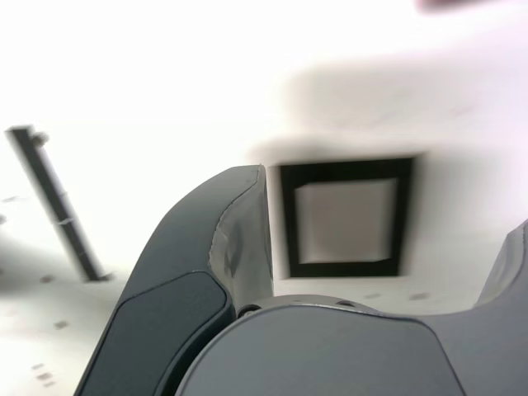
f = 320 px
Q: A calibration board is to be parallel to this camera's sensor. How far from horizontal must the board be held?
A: About 30°
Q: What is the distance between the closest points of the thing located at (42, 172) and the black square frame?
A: About 17 centimetres
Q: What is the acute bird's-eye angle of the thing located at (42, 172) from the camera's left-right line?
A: About 82°
